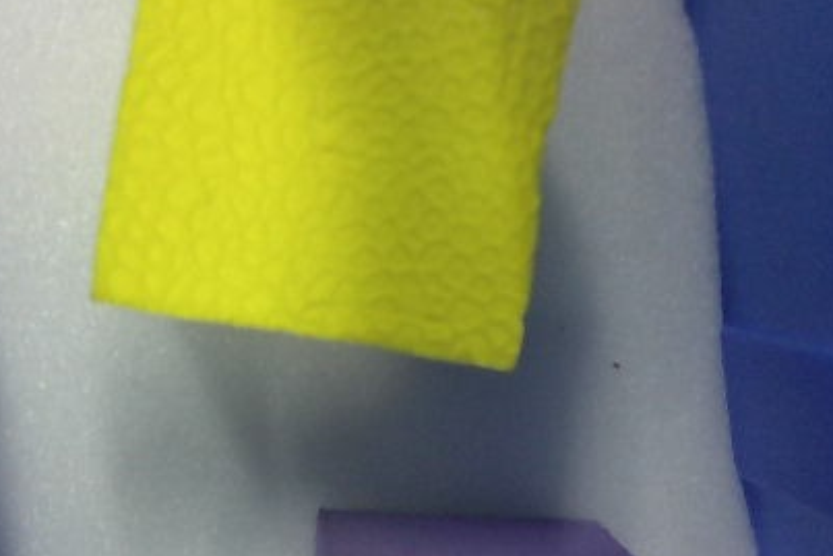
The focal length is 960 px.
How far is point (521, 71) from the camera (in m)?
0.130
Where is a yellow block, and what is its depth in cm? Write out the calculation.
Position in the image: (346, 63)
Edge pixels: (126, 77), (540, 149)
Span in pixels = √((540 − 126)² + (149 − 77)²) = 420 px
True span ≈ 5.6 cm
Distance = focal length × true span ÷ span in pixels = 960 × 5.6 ÷ 420 = 12.8 cm
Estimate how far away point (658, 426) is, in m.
0.199
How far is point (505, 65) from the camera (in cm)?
13.0
